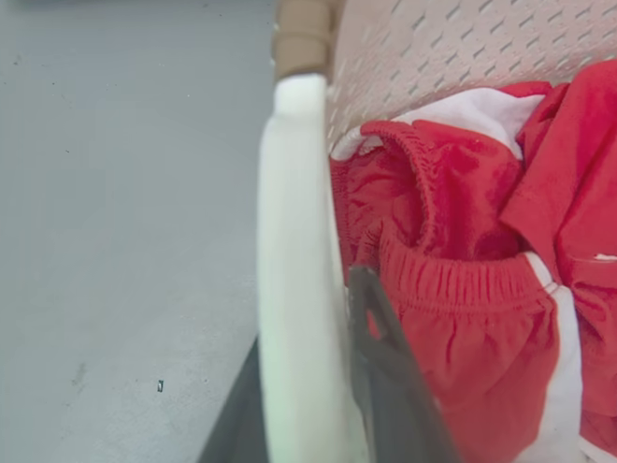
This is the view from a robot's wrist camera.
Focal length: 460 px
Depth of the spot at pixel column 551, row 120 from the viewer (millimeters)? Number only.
217
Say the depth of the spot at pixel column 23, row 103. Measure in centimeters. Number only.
43.0
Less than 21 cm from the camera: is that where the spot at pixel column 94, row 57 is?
No.
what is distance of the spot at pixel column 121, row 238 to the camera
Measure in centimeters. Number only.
39.4
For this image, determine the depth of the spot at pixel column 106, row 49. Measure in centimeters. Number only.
43.0
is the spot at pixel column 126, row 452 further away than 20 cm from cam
Yes.
